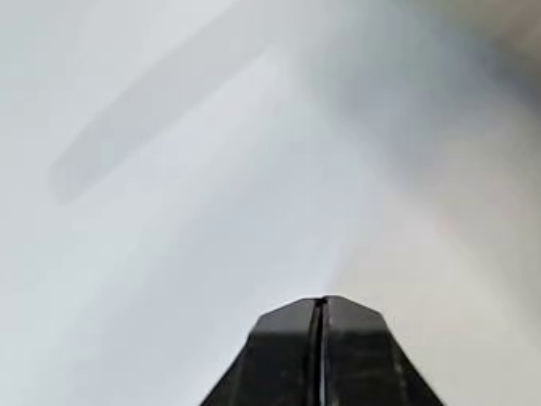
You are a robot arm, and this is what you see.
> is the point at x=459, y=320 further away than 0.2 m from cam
no
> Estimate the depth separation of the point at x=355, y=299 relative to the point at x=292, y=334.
0.028 m
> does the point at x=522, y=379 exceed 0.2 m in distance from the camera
no
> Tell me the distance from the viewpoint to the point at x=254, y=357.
0.068 m
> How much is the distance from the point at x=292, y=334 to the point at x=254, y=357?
0.009 m
